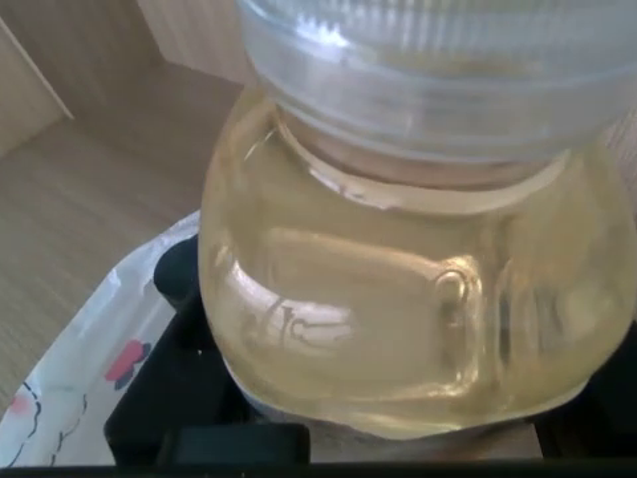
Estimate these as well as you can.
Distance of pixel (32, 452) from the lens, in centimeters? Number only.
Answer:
22.8
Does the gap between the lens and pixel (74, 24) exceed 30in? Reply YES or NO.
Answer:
NO
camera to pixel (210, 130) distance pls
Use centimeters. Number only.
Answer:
48.2
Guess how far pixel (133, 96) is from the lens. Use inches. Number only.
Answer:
22.0
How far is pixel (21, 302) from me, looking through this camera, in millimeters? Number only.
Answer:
376
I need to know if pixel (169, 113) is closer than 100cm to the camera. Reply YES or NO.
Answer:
YES
